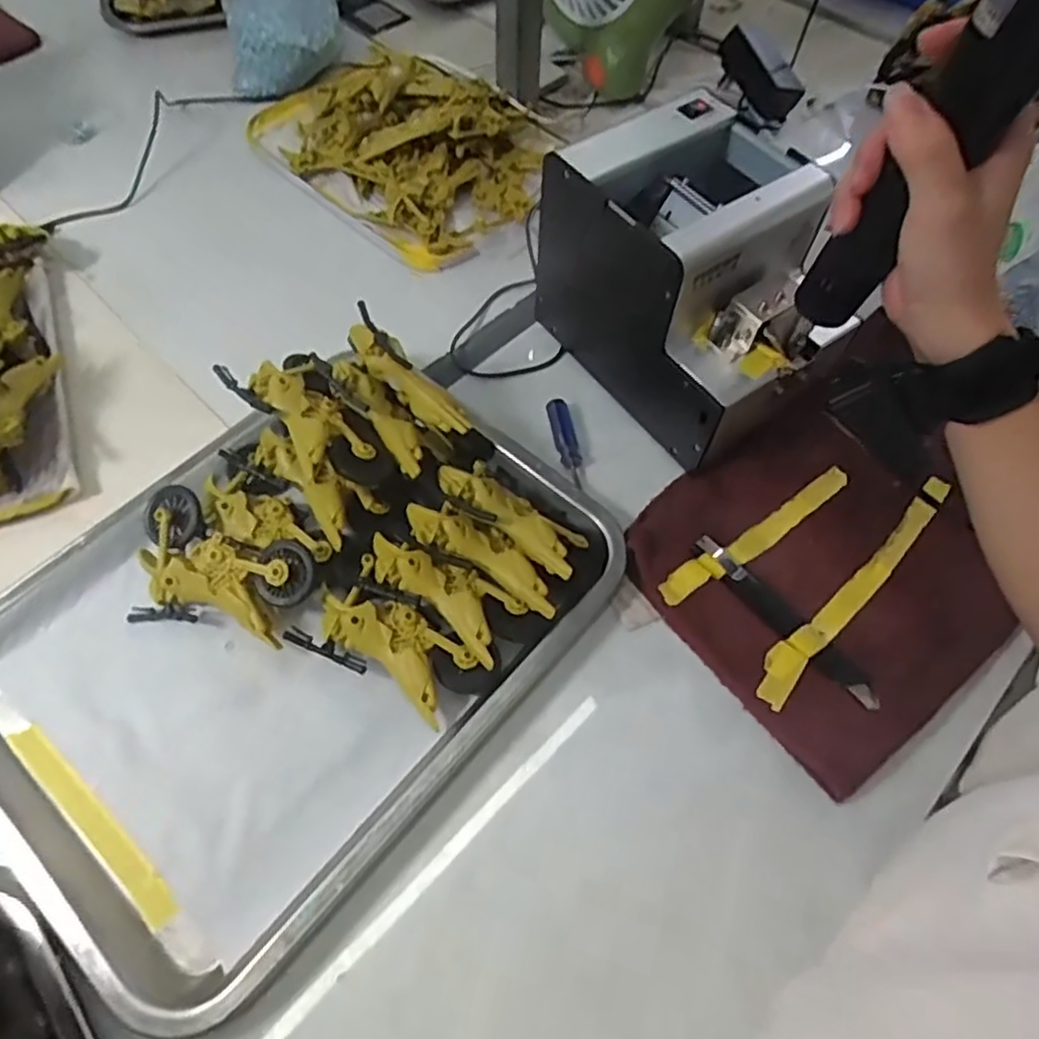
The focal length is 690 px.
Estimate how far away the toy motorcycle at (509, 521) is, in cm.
42.4
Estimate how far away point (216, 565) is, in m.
0.392
